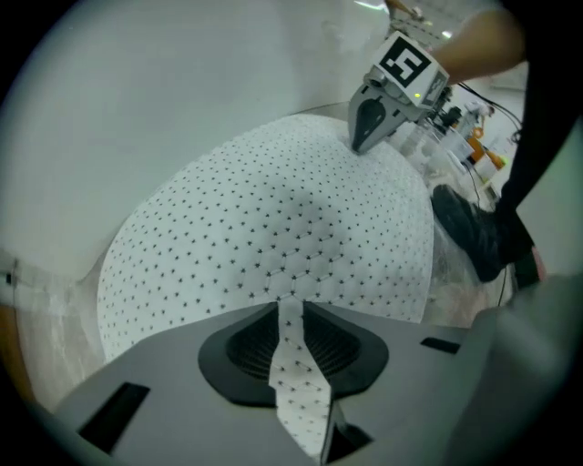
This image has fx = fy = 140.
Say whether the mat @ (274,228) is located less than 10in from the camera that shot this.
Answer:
Yep.
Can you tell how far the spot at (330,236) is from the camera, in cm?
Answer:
About 14.7cm.
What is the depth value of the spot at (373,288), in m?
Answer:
About 0.128m.
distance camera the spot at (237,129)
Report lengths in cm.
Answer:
About 20.0cm.
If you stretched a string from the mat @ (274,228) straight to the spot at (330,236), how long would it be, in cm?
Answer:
About 6.1cm.
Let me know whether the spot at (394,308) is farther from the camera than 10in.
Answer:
Nope.
